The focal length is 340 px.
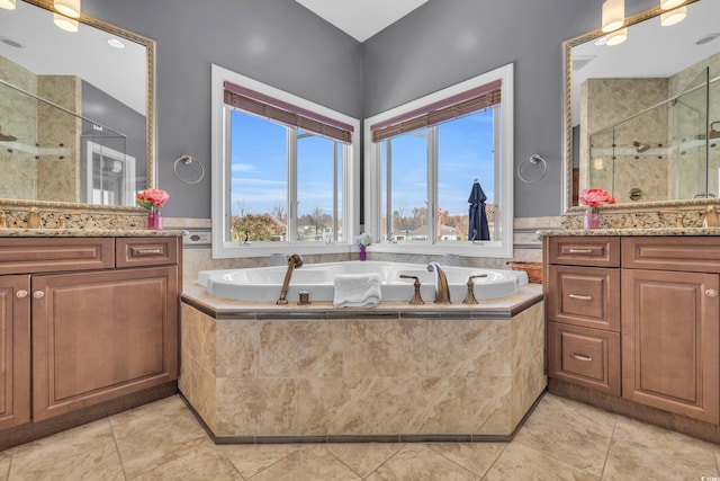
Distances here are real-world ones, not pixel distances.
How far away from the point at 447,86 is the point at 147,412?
3092 millimetres

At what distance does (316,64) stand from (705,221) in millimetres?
3063

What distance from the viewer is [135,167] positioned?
2143 millimetres

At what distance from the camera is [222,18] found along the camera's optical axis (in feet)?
8.32

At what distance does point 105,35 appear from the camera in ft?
6.74

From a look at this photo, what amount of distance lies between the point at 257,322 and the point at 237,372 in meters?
0.23

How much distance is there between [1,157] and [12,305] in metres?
0.84

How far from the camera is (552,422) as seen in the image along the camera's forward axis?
1.63 metres

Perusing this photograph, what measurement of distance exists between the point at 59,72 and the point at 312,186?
1.91 metres

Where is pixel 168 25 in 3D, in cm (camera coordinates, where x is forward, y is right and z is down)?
(227, -130, -145)

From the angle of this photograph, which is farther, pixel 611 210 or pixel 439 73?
pixel 439 73

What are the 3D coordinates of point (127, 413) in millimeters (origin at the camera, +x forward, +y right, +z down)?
(1718, -1190, 887)

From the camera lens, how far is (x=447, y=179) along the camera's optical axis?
3.02 m

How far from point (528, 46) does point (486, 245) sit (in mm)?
1473

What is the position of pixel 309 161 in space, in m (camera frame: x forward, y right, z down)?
(3.28, -0.49, -0.77)

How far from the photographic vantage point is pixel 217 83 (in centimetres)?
250

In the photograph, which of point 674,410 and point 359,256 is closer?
point 674,410

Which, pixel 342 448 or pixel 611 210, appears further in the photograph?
pixel 611 210

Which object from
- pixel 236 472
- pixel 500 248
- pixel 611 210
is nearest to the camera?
pixel 236 472

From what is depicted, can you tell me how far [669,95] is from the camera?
6.38 feet

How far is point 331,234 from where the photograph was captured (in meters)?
3.42

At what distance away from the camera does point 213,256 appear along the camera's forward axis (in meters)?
2.48

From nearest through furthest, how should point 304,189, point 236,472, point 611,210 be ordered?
point 236,472, point 611,210, point 304,189
